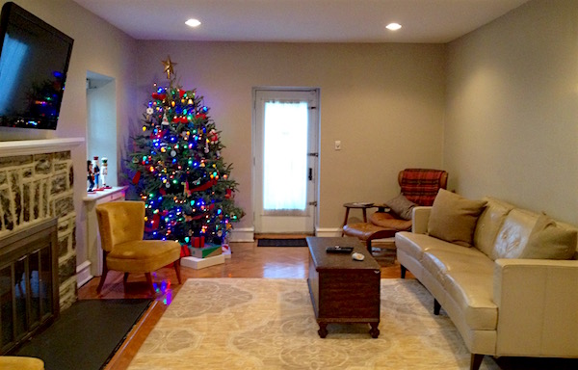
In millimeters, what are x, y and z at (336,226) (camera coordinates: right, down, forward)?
(624, 548, 6914)

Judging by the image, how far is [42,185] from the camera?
3.81 metres

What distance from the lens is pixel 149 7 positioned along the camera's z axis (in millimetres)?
4793

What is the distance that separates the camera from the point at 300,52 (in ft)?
21.9

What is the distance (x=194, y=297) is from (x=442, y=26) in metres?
3.73

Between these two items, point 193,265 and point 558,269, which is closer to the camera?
point 558,269

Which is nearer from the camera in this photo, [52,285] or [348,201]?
[52,285]

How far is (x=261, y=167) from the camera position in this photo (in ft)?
23.2

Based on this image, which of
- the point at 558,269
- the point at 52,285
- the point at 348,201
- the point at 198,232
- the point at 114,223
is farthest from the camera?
the point at 348,201

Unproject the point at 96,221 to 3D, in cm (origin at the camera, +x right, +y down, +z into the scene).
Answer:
(-184, 35, 505)

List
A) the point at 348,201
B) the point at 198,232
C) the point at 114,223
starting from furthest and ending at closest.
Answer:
the point at 348,201 > the point at 198,232 > the point at 114,223

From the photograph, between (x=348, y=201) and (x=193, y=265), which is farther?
(x=348, y=201)

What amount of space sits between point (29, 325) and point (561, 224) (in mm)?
3689

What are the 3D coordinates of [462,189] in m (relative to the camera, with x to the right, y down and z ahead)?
(2.00, 0.05, 6.08)

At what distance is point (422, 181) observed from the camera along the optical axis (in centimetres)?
639

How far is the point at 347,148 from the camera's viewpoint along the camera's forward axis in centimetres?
681

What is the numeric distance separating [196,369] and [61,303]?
1508 mm

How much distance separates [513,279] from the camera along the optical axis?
10.0 ft

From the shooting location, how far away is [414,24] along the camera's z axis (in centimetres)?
549

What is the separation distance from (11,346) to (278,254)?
10.8 feet

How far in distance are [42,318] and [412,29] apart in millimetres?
4526

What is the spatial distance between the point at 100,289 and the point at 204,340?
4.74 feet

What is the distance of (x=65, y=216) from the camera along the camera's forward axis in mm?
4254
